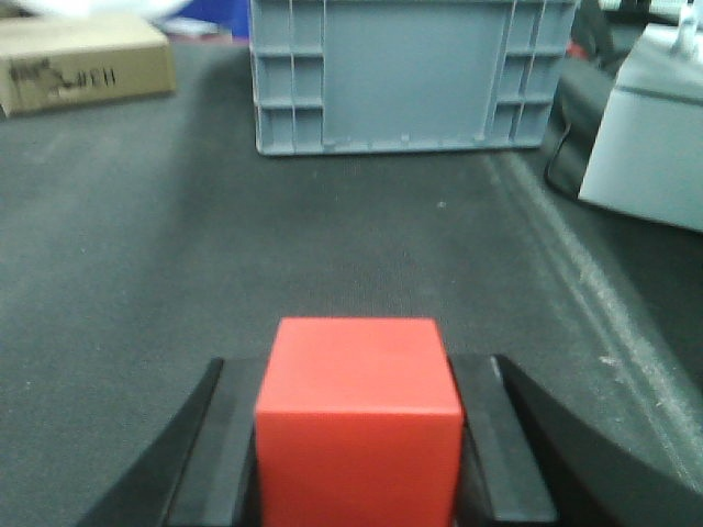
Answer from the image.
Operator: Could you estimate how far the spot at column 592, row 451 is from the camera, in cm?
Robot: 8.1 cm
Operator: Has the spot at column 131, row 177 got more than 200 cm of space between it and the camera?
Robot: no
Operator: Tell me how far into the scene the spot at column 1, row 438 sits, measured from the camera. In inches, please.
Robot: 13.8 in
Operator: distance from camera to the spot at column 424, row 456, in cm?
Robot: 8.9 cm
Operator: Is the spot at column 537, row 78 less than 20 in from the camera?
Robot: no
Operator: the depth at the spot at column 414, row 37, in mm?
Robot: 653 mm
